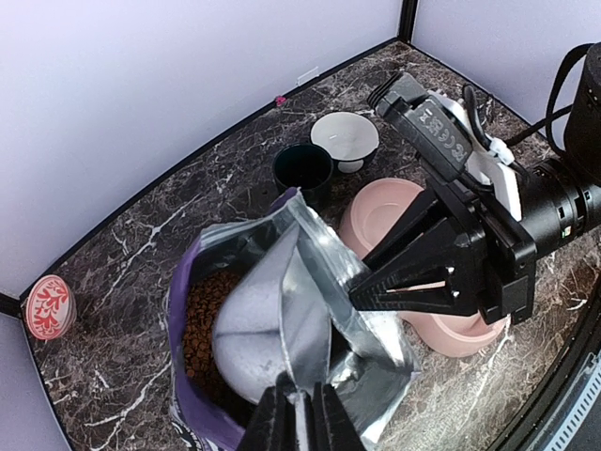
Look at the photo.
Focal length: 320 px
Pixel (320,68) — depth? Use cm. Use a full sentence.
The z-distance from the camera to pixel (320,68) is 68.6 cm.
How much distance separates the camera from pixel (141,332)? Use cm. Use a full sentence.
From the viewpoint of this photo, pixel (141,332) is 45.3 cm away.
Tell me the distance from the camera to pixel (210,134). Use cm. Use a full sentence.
Judging by eye, pixel (210,134) is 62.1 cm from the camera.
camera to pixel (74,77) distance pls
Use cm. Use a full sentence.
Pixel (74,77) lies at roughly 35.7 cm from the camera.
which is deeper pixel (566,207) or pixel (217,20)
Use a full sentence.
Given pixel (566,207) and pixel (217,20), the farther one from the lens is pixel (217,20).
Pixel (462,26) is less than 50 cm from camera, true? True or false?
False.
